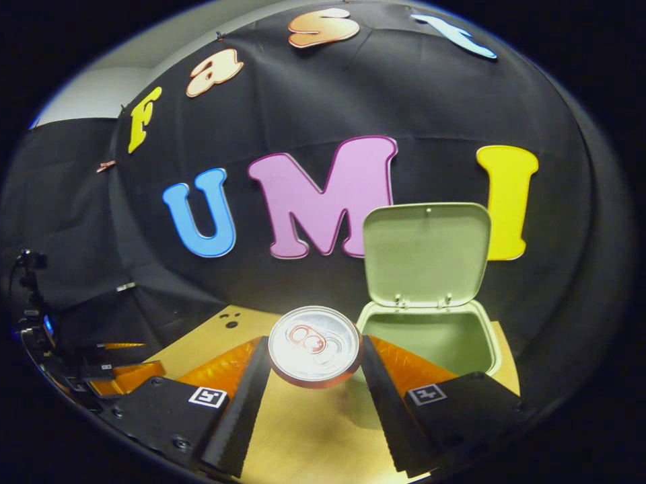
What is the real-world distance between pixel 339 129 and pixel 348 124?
0.02m

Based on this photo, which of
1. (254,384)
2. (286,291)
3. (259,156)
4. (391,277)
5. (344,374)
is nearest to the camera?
(254,384)

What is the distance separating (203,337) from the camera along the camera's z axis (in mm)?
655

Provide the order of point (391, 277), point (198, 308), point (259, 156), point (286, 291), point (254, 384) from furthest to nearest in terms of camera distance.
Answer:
1. point (198, 308)
2. point (286, 291)
3. point (259, 156)
4. point (391, 277)
5. point (254, 384)

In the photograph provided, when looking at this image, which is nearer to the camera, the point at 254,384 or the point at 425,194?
the point at 254,384

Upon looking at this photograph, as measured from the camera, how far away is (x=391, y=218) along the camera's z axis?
0.28 m

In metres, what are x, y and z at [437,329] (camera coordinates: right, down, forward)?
(0.225, 0.188, 0.344)

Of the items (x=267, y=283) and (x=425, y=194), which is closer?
(x=425, y=194)

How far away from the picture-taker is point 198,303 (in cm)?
83.7

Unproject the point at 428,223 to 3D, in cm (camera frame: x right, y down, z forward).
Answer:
(14.4, -2.9, 26.7)

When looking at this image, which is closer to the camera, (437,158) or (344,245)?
(437,158)

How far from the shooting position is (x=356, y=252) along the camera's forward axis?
0.49 m

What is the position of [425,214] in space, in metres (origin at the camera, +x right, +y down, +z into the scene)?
(0.137, -0.043, 0.263)

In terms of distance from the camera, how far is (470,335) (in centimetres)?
27.3

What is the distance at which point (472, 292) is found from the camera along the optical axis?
0.926ft

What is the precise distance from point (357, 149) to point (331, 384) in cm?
41.9

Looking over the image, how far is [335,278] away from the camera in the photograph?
1.844 ft

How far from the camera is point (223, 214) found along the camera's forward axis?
1.779 feet

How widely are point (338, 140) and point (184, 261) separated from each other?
28.57 inches

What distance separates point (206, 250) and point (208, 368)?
0.64 m

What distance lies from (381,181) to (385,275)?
0.21 metres

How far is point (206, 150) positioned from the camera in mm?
476

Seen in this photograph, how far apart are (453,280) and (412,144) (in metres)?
0.28
